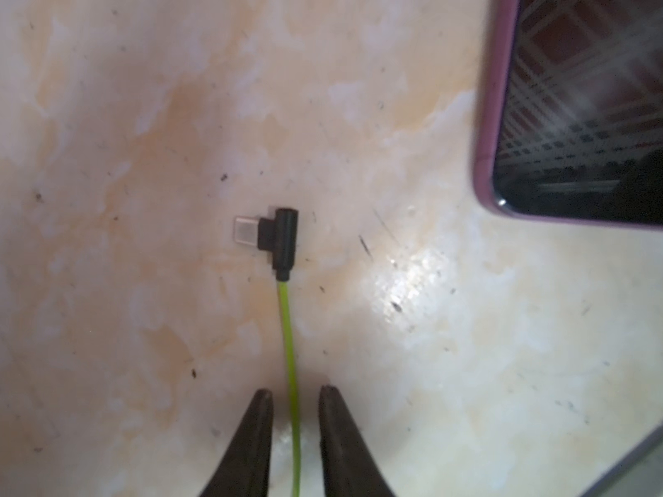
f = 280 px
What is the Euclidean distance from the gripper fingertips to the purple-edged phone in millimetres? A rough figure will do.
113
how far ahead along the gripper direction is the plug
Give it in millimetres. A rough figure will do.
18
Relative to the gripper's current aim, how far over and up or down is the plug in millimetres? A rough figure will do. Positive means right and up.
[-7, 51]
